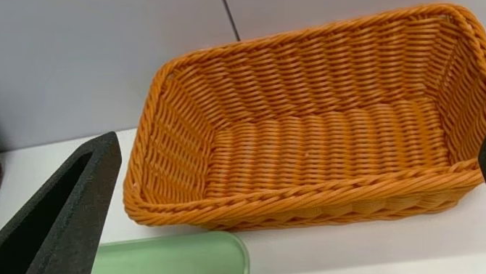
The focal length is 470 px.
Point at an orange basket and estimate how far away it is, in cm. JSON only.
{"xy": [316, 125], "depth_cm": 47.5}
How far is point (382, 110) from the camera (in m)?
0.461
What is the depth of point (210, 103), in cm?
49.4
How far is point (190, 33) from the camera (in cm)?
46.0
